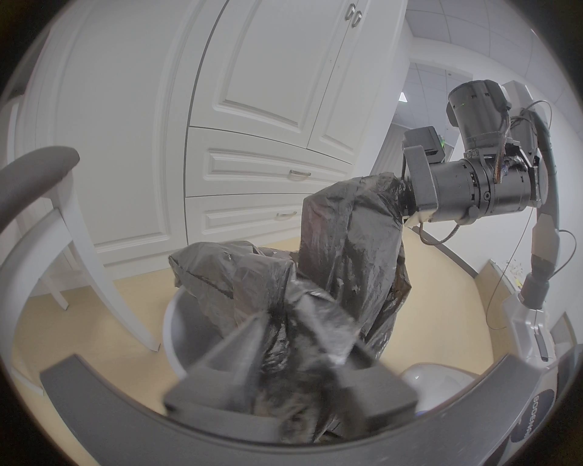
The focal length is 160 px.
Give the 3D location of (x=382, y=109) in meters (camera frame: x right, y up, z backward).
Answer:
(1.148, 1.556, -1.459)

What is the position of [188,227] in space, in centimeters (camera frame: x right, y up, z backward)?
(-31.3, 1.8, -42.7)

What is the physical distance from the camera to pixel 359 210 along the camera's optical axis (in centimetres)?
11.2

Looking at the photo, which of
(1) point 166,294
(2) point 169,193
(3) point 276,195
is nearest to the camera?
(2) point 169,193

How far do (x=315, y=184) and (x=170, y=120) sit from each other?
586mm

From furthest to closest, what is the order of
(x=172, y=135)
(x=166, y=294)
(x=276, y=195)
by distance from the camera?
(x=276, y=195) → (x=166, y=294) → (x=172, y=135)

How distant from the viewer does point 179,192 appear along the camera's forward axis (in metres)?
0.353

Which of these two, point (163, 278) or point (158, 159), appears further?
point (163, 278)

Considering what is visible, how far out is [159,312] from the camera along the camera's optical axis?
0.330 metres

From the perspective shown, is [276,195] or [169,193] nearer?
[169,193]

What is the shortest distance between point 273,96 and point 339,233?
1.508 ft

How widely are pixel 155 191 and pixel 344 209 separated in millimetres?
434

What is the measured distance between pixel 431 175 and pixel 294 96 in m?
0.489

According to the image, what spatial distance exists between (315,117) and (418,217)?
54.2 cm

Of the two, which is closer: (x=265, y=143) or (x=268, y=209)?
(x=265, y=143)

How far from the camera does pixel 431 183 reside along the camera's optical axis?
0.270ft

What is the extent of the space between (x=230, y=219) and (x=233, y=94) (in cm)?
37.3

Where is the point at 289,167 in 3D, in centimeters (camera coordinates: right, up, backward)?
(-0.5, 23.6, -54.3)

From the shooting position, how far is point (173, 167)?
309 mm

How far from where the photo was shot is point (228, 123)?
13.05 inches

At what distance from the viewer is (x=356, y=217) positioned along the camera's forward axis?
0.111m

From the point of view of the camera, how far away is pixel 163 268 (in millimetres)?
439

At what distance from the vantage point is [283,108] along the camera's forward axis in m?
0.389
